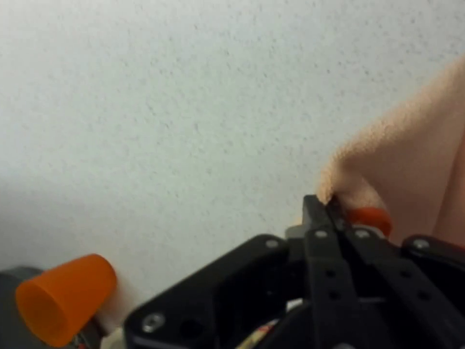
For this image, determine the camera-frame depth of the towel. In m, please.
approximately 0.226 m
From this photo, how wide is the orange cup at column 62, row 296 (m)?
approximately 0.069 m
